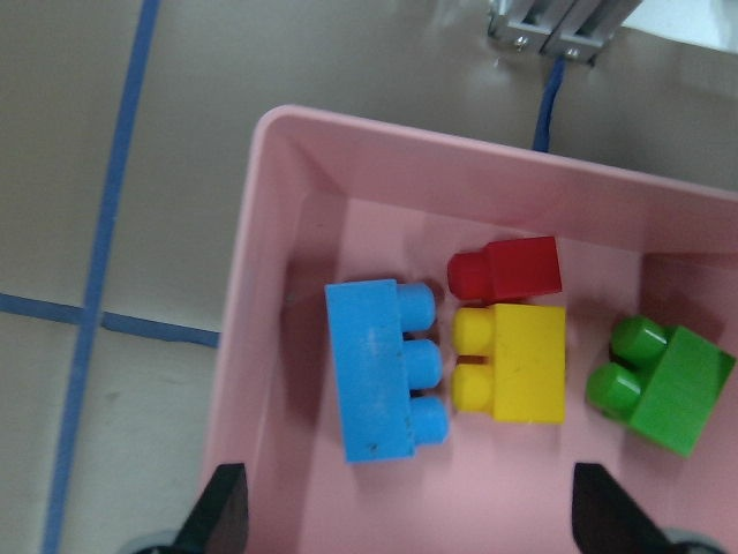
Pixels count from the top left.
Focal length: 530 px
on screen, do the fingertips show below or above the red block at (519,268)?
below
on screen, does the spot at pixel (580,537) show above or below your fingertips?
below
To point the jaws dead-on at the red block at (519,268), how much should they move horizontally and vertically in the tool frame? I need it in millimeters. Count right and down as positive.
68, -48
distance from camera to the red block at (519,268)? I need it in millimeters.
296
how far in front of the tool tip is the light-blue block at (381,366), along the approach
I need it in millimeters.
124
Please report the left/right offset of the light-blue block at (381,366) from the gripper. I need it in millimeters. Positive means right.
-9
